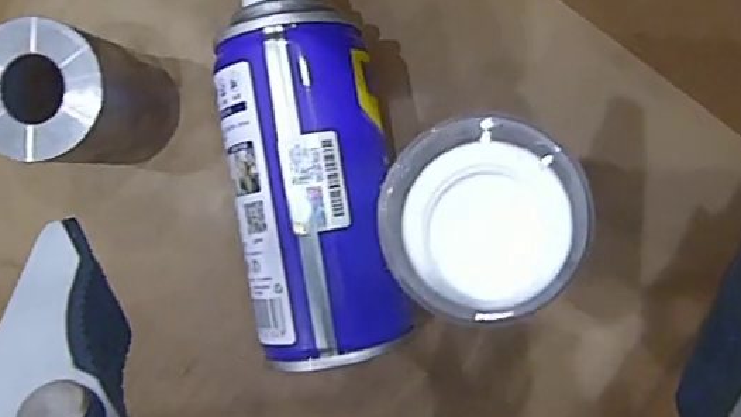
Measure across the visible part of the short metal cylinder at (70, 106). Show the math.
Real span ≈ 3.4 cm
Endpoints: (70, 26), (70, 161)
Apparent span = 161 − 26 = 135 px
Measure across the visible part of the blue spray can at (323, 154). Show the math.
Real span ≈ 4.1 cm
Endpoints: (229, 171), (387, 143)
Apparent span = √((387 − 229)² + (171 − 143)²) = 160 px
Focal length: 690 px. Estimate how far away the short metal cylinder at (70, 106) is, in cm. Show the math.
Depth = focal length × real span ÷ apparent span = 690 × 3.4 ÷ 135 = 17.4 cm
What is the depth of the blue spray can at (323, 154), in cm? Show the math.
Depth = focal length × real span ÷ apparent span = 690 × 4.1 ÷ 160 = 17.7 cm
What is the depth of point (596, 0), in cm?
20.0
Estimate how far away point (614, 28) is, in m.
0.210
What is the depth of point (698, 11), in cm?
16.4
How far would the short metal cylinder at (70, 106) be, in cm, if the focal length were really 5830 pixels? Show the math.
Depth = focal length × real span ÷ apparent span = 5830 × 3.4 ÷ 135 = 146.8 cm
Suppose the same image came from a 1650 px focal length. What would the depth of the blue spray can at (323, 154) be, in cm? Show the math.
Depth = focal length × real span ÷ apparent span = 1650 × 4.1 ÷ 160 = 42.3 cm
